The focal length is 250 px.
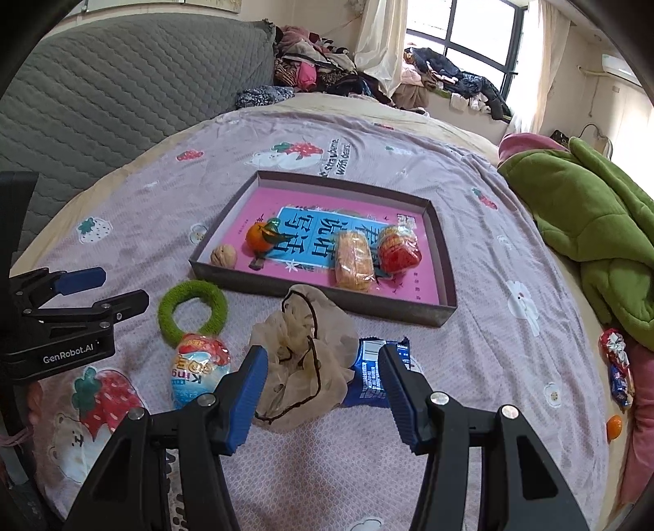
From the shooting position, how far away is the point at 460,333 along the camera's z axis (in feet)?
0.83

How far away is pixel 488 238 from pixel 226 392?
46.6cm

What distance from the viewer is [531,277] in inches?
12.94

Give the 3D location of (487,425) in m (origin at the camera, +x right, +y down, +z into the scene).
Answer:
(0.056, 0.048, 0.063)

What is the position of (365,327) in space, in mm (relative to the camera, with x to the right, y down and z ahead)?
(41, 42, 250)

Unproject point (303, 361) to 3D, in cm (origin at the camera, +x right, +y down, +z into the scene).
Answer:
(-1.6, 5.7, 18.2)

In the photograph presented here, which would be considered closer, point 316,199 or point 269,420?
point 269,420

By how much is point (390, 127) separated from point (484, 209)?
1.720 ft

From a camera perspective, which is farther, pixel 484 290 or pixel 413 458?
pixel 484 290

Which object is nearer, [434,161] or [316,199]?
[316,199]

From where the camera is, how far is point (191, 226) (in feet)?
1.05

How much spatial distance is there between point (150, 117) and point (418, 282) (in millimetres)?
922

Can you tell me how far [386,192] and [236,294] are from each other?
28.6 centimetres

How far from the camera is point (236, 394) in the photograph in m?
0.08

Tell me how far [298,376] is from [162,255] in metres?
0.24

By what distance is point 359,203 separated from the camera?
39.4 cm

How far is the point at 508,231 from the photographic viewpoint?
408 mm

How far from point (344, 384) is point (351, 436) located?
0.05m

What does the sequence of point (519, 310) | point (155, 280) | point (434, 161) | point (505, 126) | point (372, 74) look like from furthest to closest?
1. point (505, 126)
2. point (372, 74)
3. point (434, 161)
4. point (519, 310)
5. point (155, 280)

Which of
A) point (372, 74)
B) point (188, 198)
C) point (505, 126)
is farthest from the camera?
point (505, 126)

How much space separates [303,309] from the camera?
19.1 centimetres

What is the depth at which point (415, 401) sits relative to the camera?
7.7cm

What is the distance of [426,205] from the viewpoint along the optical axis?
38.3cm
